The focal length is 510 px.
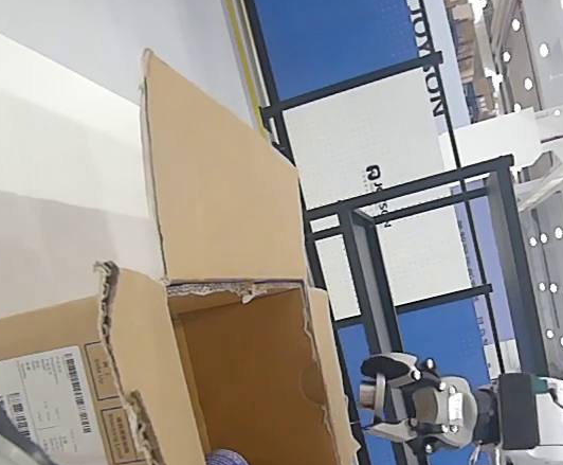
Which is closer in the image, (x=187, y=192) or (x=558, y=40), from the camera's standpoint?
(x=187, y=192)

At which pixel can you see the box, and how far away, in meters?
(265, 385), 0.565 meters

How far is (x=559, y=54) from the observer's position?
5.90 m

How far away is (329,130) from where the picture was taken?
11.129ft

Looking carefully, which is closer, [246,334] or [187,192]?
[187,192]

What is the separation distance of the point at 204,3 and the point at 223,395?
292.9cm

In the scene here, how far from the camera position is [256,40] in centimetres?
357.3

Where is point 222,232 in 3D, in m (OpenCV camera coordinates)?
(-0.038, 0.001, 0.351)

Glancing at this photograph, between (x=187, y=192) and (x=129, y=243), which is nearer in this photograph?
(x=187, y=192)

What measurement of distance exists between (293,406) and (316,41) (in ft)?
10.53

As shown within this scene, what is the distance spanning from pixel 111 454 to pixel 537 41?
6.95 meters

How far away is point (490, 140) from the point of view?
461.7 centimetres

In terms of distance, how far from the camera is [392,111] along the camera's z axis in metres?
3.28

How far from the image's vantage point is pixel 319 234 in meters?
1.49

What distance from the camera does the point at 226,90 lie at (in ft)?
10.09

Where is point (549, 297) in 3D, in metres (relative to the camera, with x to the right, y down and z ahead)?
(3.499, 0.765, 6.246)

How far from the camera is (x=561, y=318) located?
613.1cm

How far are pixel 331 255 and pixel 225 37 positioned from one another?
1.38 metres
